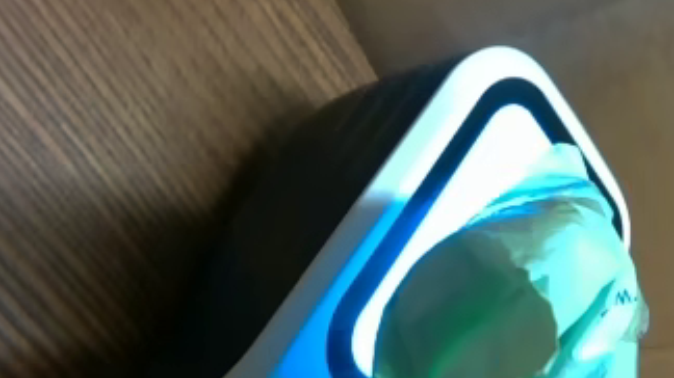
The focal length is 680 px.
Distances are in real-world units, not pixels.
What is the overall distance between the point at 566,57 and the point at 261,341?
147mm

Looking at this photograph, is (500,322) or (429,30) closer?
(500,322)

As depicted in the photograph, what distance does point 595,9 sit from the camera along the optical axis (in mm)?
206

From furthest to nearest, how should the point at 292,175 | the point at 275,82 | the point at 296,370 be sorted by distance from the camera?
the point at 275,82 → the point at 292,175 → the point at 296,370

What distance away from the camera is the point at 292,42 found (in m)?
0.22

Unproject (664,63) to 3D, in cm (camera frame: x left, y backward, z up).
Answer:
(-10.4, -20.2, 4.0)

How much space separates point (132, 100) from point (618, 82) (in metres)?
0.15

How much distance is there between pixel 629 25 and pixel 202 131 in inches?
5.25

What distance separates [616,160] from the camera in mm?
230

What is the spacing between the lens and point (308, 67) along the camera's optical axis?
226mm

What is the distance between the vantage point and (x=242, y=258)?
17.1 centimetres

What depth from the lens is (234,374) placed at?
0.13m

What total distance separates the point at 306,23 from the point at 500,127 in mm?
97

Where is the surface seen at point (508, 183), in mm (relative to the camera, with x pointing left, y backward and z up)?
(-40, -154, 1)

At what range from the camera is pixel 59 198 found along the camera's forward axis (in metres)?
0.17

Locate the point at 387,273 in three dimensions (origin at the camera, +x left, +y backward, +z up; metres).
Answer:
(-0.011, -0.139, -0.017)

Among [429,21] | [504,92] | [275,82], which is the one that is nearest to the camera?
[504,92]

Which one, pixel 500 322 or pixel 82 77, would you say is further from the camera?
pixel 82 77

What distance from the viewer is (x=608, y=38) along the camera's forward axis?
8.19 inches

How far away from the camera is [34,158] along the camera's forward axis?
165 millimetres

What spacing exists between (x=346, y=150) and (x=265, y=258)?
0.108 ft

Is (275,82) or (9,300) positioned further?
(275,82)
